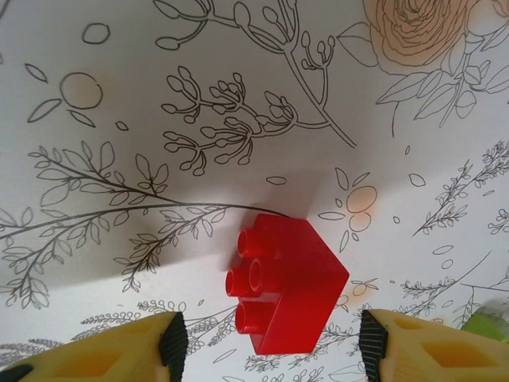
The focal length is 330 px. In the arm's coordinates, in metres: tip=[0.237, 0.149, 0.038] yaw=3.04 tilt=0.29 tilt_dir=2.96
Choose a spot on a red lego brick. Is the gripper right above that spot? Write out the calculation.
Red lego brick: at (289, 280)
Where the gripper would land: (274, 325)
Error right in the picture ≈ 0.003 m
Error up in the picture ≈ 0.017 m
Picture right, in the arm's axes = (cos(yaw), sin(yaw)) = (cos(3.04), sin(3.04)) = (-0.995, 0.101)
Picture up, in the arm's axes = (-sin(yaw), cos(yaw)) = (-0.101, -0.995)
Move = error right * picture right + error up * picture up = 0.003 * (-0.995, 0.101) + 0.017 * (-0.101, -0.995) = (-0.005, -0.017) m
New position = tip + move = (0.237, 0.149) + (-0.005, -0.017) = (0.232, 0.132) m
Length of the move = sqrt((-0.005)^2 + (-0.017)^2) = 0.018 m
Lined up (within 0.02 m)? 0.018 < 0.02, so yes
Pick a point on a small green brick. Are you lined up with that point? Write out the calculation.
Small green brick: at (491, 327)
Where the gripper would land: (274, 325)
Error right in the picture ≈ 0.132 m
Error up in the picture ≈ -0.069 m
Picture right, in the arm's axes = (cos(yaw), sin(yaw)) = (cos(3.04), sin(3.04)) = (-0.995, 0.101)
Picture up, in the arm's axes = (-sin(yaw), cos(yaw)) = (-0.101, -0.995)
Move = error right * picture right + error up * picture up = 0.132 * (-0.995, 0.101) + (-0.069) * (-0.101, -0.995) = (-0.124, 0.082) m
New position = tip + move = (0.237, 0.149) + (-0.124, 0.082) = (0.113, 0.231) m
Length of the move = sqrt((-0.124)^2 + 0.082^2) = 0.149 m
Lined up (within 0.02 m)? 0.149 >= 0.02, so no
